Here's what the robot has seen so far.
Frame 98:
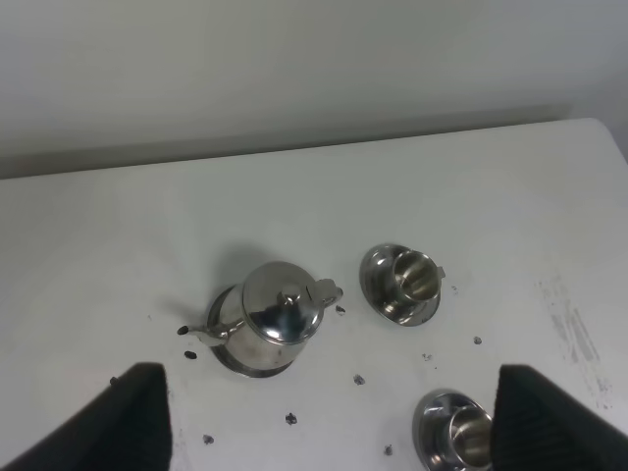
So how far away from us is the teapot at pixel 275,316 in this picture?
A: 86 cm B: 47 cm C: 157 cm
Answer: B
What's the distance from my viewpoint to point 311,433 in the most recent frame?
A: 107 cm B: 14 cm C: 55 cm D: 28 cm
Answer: C
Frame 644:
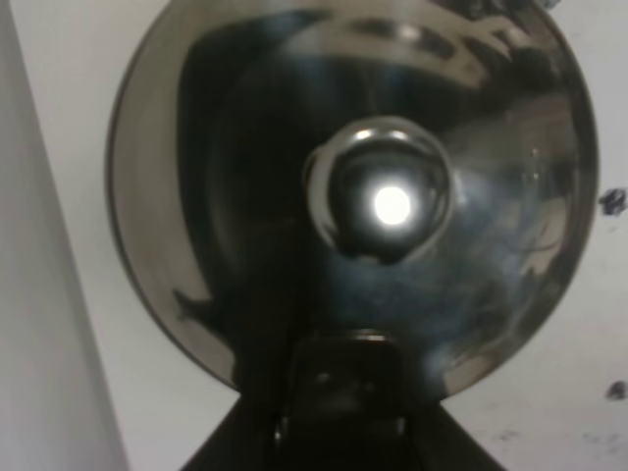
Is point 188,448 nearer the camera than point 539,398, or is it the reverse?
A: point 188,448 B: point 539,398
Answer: B
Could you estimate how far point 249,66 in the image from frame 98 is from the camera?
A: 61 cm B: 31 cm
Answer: A
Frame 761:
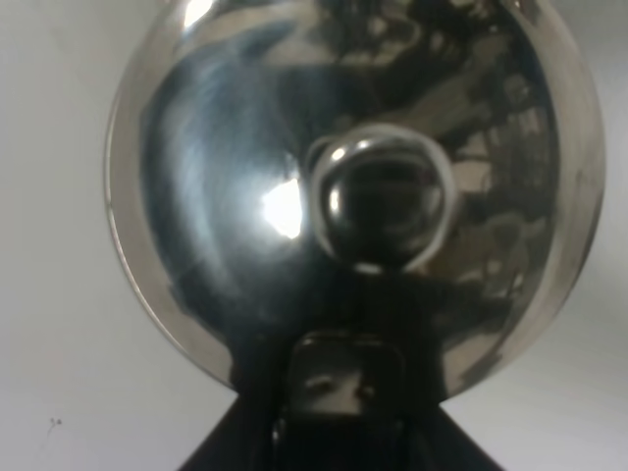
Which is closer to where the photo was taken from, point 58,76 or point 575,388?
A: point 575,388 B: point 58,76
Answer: A
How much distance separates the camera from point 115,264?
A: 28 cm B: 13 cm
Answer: A
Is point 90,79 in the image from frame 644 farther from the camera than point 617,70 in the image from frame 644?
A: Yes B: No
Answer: A
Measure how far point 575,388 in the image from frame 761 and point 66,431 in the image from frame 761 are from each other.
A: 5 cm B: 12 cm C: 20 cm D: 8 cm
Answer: C
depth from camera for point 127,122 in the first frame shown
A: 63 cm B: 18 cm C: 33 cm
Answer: A
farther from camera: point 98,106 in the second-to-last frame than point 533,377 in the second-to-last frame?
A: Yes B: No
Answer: A
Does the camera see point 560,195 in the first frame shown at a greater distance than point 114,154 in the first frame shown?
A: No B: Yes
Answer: B
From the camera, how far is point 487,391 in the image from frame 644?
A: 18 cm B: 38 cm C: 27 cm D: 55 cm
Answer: C
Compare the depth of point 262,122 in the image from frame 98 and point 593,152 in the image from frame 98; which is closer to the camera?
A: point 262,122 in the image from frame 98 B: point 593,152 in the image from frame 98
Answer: A
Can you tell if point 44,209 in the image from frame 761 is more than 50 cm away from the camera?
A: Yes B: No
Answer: B
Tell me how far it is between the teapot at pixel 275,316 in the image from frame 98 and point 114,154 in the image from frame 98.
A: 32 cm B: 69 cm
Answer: A
